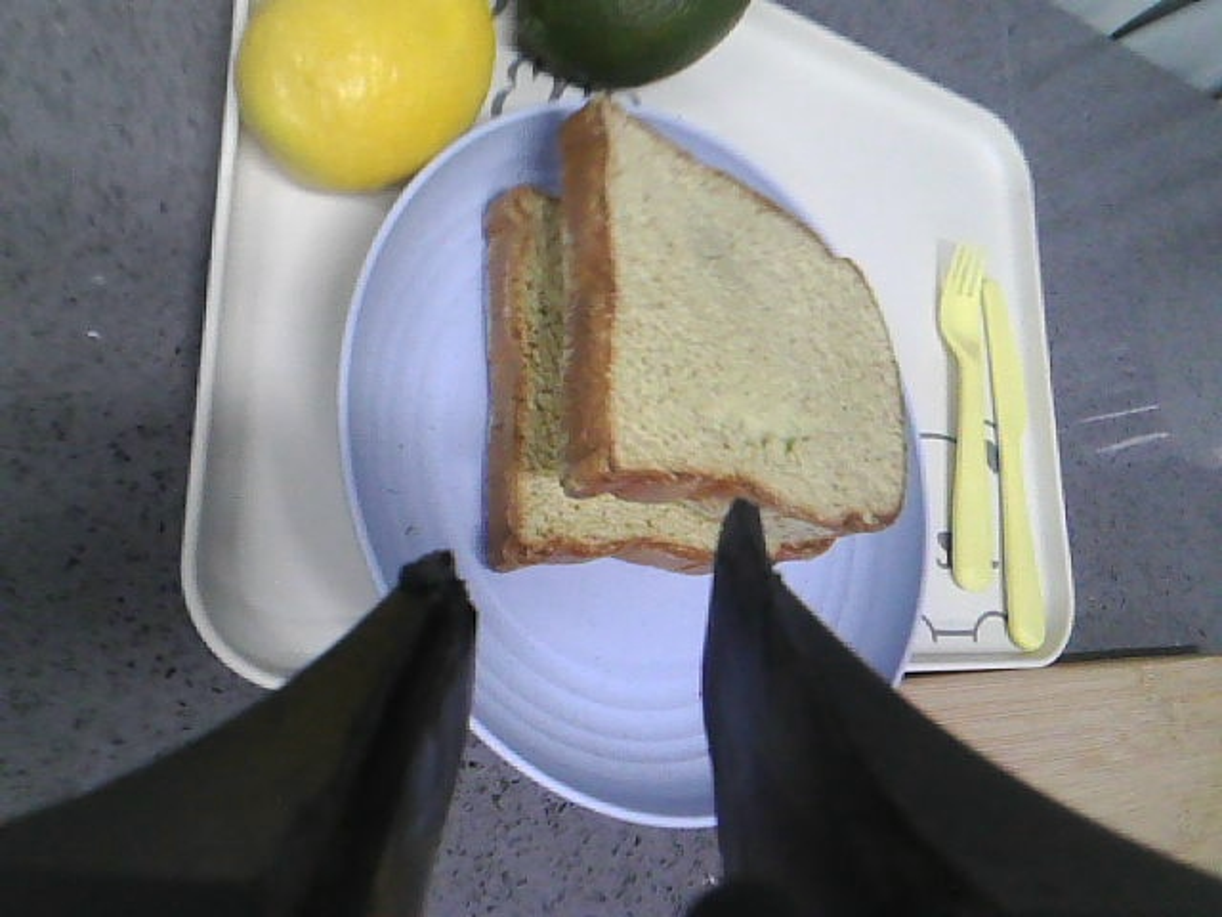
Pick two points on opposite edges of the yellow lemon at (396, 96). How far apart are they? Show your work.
Real span ≈ 6.6 cm
Edge pixels: (239, 96), (485, 96)
Span in the image = 485 - 239 = 246 px
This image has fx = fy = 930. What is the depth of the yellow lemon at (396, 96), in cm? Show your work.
Distance = focal length · real span / span in the image = 930 · 6.6 / 246 = 25.0 cm
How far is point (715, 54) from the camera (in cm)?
38.1
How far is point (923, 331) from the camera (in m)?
0.427
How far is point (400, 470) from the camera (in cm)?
25.4
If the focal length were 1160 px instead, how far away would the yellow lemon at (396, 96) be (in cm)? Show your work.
Distance = focal length · real span / span in the image = 1160 · 6.6 / 246 = 31.1 cm
